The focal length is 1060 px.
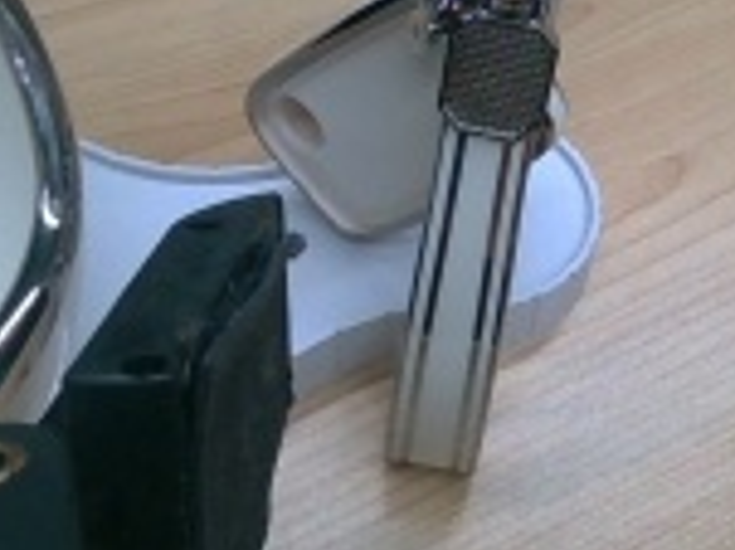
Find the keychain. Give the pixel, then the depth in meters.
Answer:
(489,206), 0.167 meters

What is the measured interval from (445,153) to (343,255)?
57mm

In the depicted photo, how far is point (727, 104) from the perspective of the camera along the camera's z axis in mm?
265

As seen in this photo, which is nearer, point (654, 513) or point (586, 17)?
point (654, 513)

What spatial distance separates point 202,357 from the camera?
0.077 m

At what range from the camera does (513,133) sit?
0.521ft

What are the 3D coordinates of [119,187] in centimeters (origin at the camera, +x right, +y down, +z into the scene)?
(-5.2, -1.9, 22.5)

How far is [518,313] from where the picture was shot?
21.2 cm

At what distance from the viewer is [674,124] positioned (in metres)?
0.260

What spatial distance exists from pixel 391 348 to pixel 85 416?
143 mm

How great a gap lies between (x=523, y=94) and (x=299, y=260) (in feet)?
0.240

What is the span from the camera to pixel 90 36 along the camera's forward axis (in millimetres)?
269

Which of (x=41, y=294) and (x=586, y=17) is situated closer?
(x=41, y=294)

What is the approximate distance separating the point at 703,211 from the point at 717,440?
0.060m

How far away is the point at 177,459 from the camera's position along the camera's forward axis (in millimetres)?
75

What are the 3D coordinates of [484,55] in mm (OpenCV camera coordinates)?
(17, -32, 154)

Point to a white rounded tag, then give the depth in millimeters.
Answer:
[362, 138], 194 millimeters

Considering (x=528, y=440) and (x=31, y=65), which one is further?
(x=528, y=440)

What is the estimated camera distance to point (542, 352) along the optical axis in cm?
22.0
